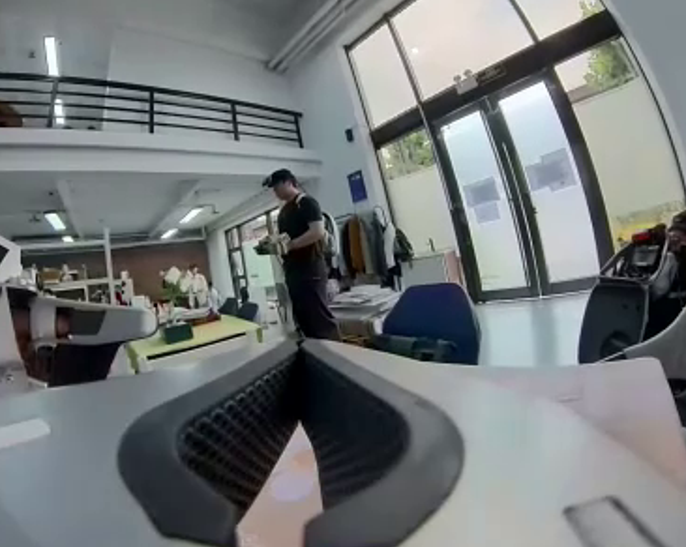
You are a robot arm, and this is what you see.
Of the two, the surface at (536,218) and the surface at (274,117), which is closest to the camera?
The surface at (536,218).
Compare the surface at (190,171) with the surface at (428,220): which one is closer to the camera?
The surface at (190,171).
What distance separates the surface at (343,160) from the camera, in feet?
13.6 feet.
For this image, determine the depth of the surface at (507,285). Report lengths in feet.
11.0 feet.
